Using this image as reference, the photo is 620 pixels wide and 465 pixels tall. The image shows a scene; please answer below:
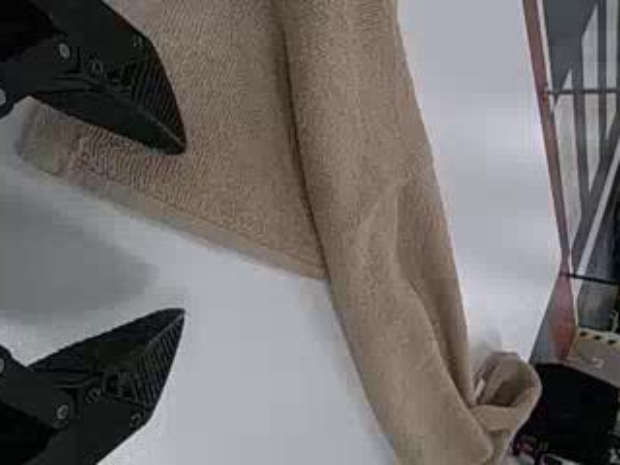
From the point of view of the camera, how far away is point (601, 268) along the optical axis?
6580 mm

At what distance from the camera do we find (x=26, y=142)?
0.509 ft

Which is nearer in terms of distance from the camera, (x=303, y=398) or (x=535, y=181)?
(x=303, y=398)

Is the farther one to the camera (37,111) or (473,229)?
(473,229)

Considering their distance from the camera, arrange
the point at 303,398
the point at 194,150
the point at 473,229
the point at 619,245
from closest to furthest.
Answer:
1. the point at 194,150
2. the point at 303,398
3. the point at 473,229
4. the point at 619,245

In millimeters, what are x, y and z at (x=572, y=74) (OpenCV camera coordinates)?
(2397, -1444, 3637)

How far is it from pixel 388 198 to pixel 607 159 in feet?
22.193

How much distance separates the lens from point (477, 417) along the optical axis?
1.498 ft

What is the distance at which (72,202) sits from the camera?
0.171 metres

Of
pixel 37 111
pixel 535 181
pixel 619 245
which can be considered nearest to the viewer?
pixel 37 111

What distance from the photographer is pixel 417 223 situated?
309mm

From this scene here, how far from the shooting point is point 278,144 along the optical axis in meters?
0.235

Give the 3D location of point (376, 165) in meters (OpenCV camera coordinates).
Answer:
(0.042, -0.042, 0.260)

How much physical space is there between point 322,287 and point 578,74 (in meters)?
4.583

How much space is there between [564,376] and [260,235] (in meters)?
4.917

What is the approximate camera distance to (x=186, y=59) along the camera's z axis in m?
0.191

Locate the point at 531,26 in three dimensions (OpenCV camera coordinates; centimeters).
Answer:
(150.2, -140.0, 271.6)

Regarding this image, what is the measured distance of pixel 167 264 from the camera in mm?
203

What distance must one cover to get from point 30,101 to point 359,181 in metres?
0.162

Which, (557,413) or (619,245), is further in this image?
(619,245)

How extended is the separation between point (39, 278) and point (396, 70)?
8.49 inches

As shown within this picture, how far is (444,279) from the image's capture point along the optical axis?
13.79 inches

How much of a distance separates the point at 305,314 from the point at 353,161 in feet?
0.348
